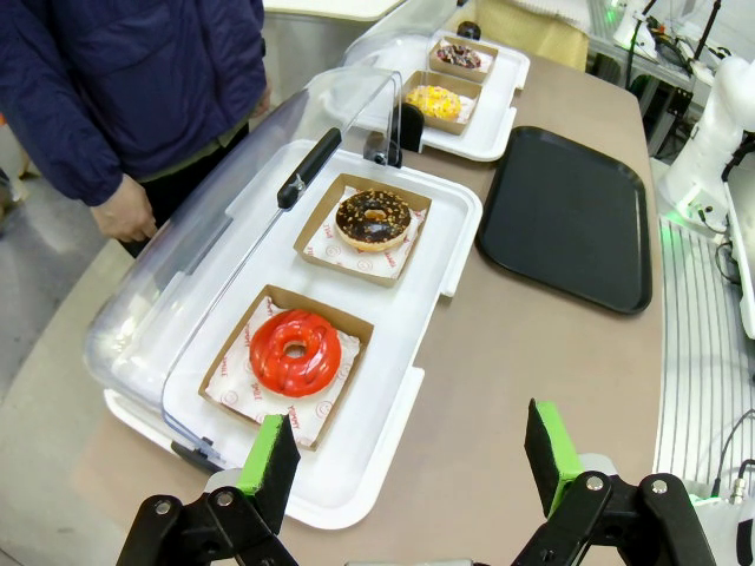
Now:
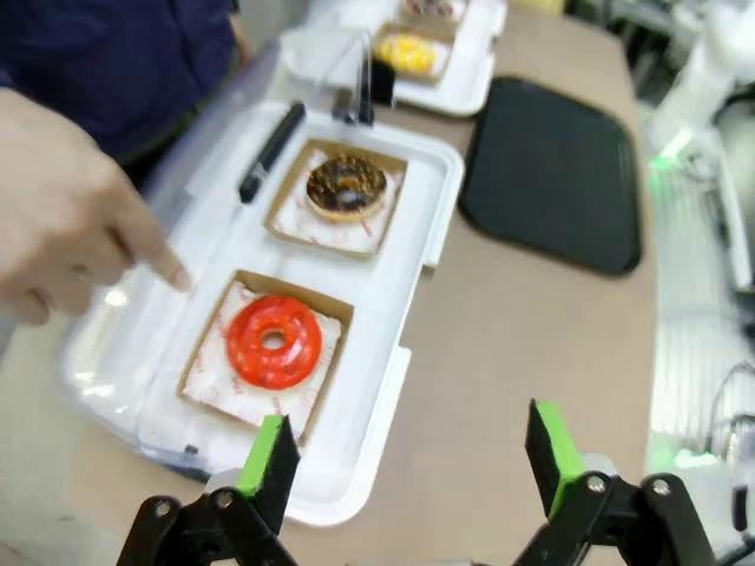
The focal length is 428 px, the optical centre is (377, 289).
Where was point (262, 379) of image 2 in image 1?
[282, 385]
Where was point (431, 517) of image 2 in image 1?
[434, 531]
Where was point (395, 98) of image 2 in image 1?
[423, 142]
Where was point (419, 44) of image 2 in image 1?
[447, 93]
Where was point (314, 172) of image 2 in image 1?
[343, 203]
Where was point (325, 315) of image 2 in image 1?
[345, 333]
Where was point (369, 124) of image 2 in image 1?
[397, 164]
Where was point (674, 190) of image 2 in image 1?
[685, 242]
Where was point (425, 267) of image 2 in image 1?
[442, 296]
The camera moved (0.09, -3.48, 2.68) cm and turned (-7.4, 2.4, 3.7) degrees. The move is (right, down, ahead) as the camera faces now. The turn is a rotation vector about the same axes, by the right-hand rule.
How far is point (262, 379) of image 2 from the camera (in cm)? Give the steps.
Same point in image 1: (282, 385)
Lens distortion: small
Without the rotation = (282, 385) rotated by (7.4, -2.4, -3.7) degrees = (270, 335)
Disparity in y = 335 − 379 = -44 px
Pixels from centre = 335 − 289 = 46 px
Depth = (focal length × move down − pixels from centre × move ahead) ÷ disparity = (428 × (-3.48) − 46 × 2.68) ÷ (-44) = (-1489.44 − 123.28) ÷ (-44) = -1612.72 ÷ (-44) = 36.7 cm
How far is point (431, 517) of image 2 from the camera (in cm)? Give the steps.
Same point in image 1: (434, 531)
Lens distortion: too large to triangulate
Estimated depth ≈ 35.8 cm
